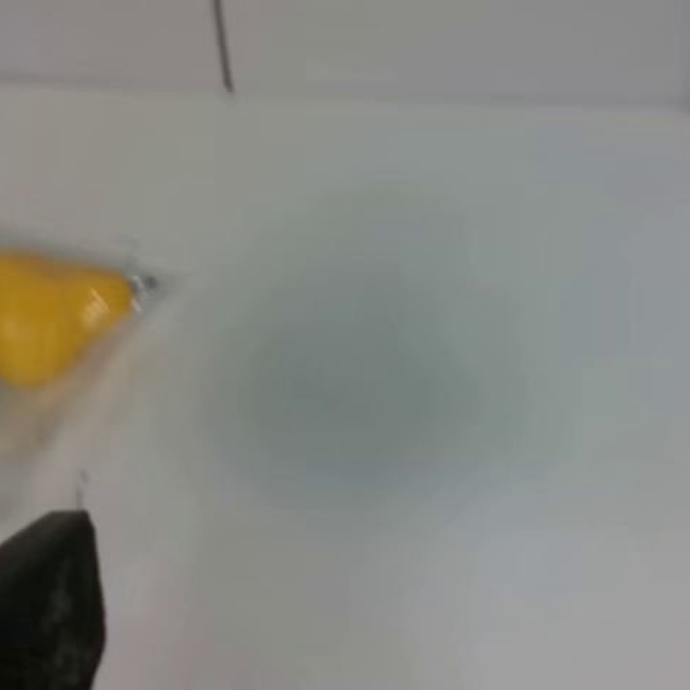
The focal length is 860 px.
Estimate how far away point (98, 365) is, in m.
0.532
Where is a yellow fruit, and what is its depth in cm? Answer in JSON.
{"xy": [29, 311], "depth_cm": 49.7}
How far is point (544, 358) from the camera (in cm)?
54.1
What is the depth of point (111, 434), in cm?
50.1
